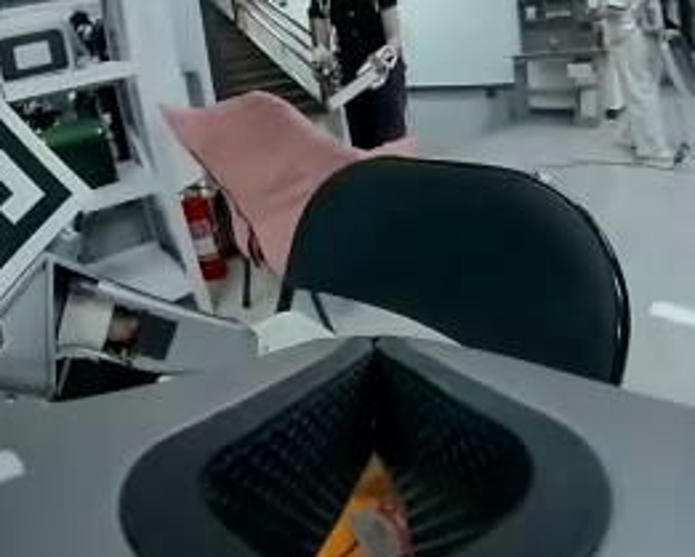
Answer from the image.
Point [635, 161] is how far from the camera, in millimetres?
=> Approx. 2239 mm
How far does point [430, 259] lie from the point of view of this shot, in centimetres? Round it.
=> Approx. 44 cm
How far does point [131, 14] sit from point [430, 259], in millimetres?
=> Approx. 1717 mm
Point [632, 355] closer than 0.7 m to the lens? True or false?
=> False
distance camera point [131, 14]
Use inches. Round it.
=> Approx. 53 in
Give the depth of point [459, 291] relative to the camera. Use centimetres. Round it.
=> Approx. 42 cm
